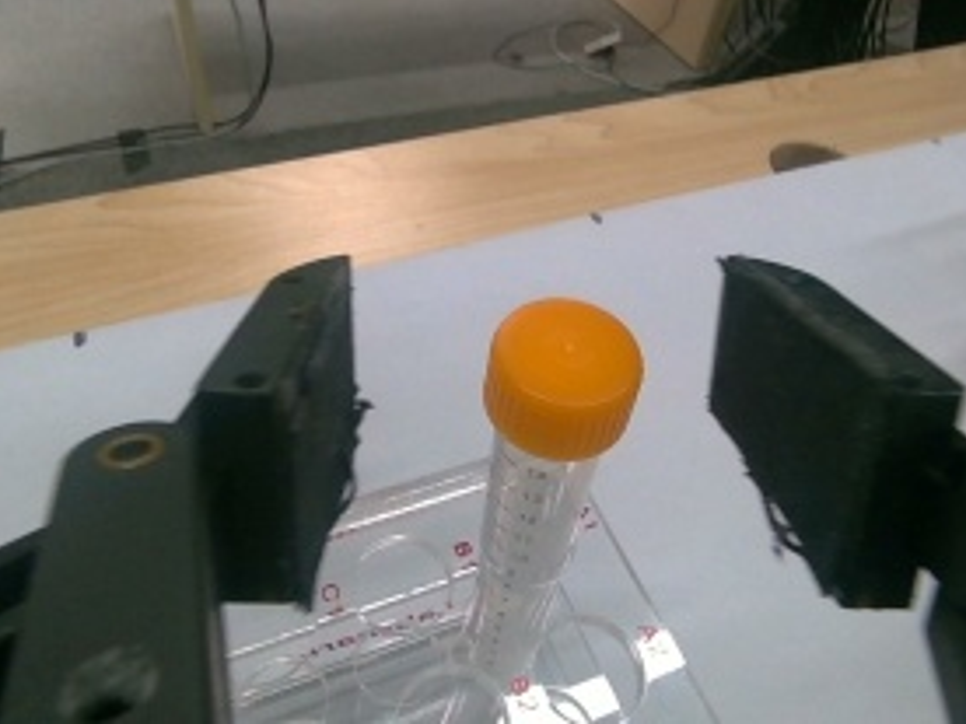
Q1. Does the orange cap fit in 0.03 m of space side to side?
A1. Yes.

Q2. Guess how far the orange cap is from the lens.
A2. 0.099 m.

